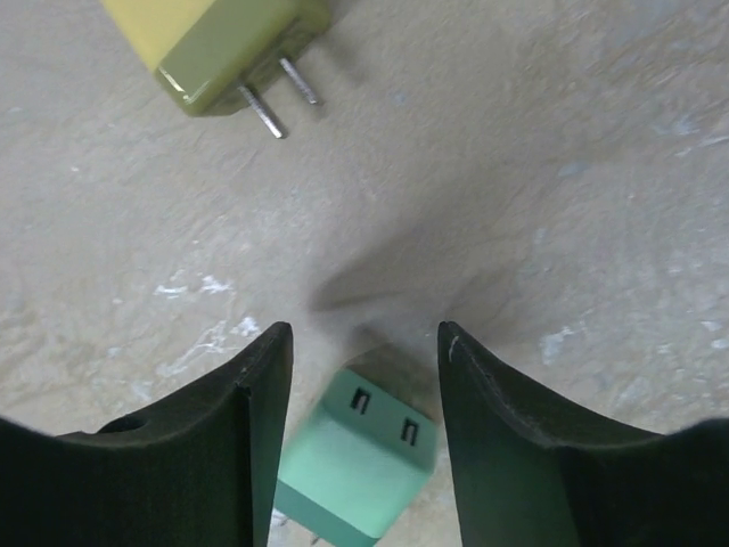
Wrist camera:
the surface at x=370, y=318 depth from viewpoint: 15.6 cm
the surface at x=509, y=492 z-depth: 7.2 cm
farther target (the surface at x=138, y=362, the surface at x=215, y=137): the surface at x=138, y=362
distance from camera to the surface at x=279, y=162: 14.6 cm
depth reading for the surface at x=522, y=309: 14.4 cm
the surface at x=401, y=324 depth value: 15.4 cm
